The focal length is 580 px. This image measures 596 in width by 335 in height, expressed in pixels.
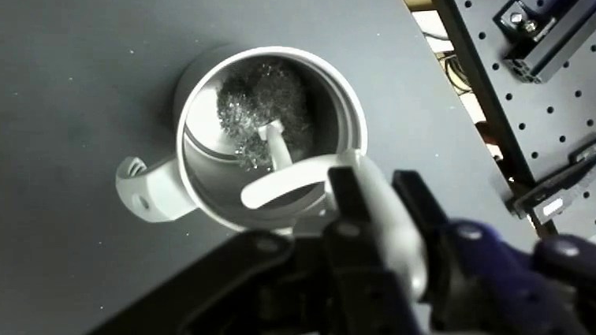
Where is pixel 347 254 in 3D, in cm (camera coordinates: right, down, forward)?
(1.0, 1.8, 12.0)

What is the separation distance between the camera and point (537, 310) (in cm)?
9.7

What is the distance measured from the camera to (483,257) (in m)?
0.12

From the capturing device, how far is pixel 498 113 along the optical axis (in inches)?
20.77

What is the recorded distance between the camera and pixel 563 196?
0.52 m

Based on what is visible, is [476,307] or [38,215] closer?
[476,307]

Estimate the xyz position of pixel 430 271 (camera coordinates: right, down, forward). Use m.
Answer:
(0.030, 0.024, 0.135)

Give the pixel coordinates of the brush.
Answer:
(278,145)

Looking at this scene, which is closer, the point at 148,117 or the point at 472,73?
the point at 148,117

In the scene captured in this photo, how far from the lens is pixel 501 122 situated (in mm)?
530

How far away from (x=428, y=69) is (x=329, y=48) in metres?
0.09

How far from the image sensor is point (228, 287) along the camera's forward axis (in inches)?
4.17

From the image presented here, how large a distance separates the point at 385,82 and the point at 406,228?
375mm

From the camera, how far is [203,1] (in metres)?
0.46

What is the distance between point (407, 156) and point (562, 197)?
0.14 m

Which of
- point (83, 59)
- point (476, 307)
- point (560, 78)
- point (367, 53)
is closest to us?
point (476, 307)

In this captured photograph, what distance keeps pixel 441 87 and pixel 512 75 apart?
6.5 centimetres

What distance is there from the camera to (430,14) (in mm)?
543
